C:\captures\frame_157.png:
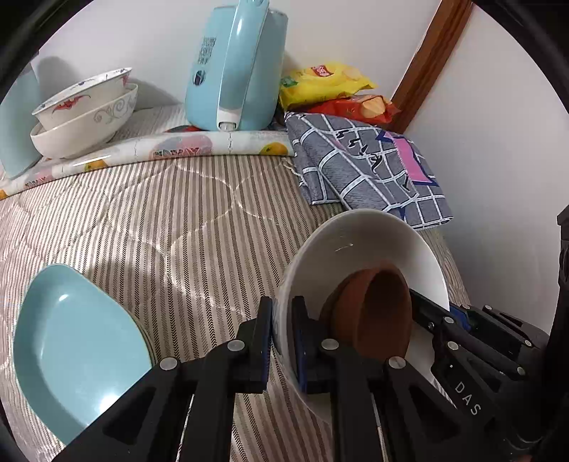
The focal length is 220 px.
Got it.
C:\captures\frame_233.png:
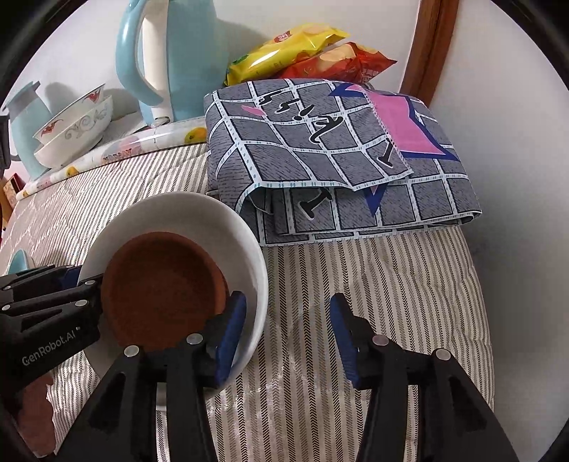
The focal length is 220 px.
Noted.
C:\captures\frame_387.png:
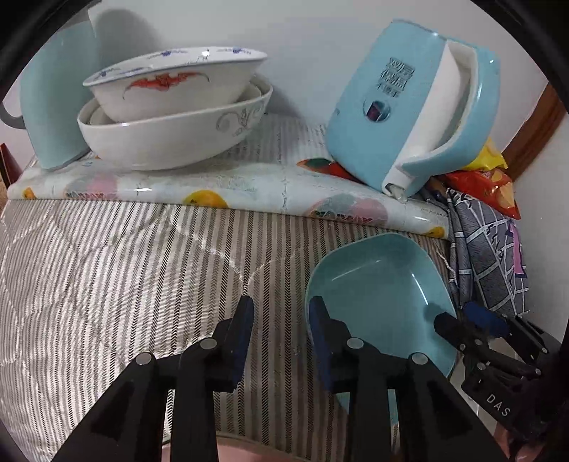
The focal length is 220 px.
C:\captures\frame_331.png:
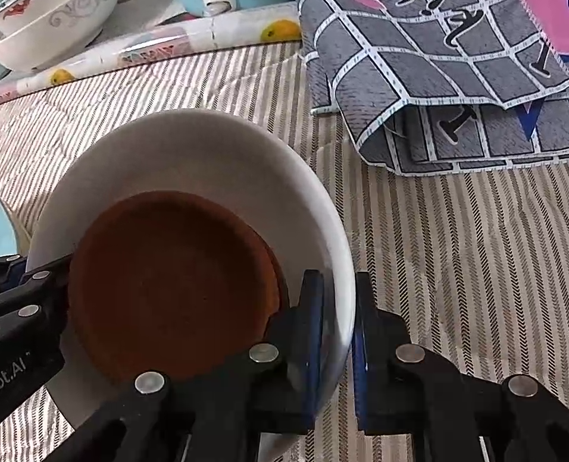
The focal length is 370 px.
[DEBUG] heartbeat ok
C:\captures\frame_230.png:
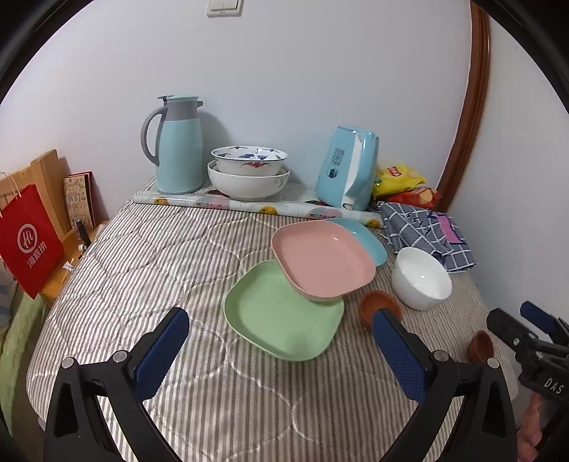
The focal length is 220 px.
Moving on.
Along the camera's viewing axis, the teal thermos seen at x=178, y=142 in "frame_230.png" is 414 mm out.
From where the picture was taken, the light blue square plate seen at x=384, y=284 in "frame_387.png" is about 172 mm away.
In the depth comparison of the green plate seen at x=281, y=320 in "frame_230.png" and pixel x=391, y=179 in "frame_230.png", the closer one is the green plate seen at x=281, y=320 in "frame_230.png".
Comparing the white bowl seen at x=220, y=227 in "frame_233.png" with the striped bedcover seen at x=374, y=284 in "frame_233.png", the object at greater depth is the striped bedcover.
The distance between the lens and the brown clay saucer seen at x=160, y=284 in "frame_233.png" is 107 mm.
